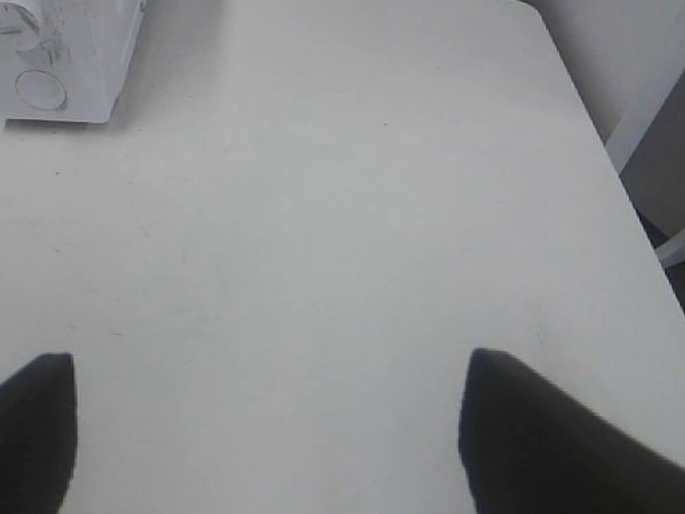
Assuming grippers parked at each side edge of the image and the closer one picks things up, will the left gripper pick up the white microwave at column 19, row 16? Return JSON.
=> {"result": "yes"}
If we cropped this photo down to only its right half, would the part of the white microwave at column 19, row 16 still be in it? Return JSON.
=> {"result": "no"}
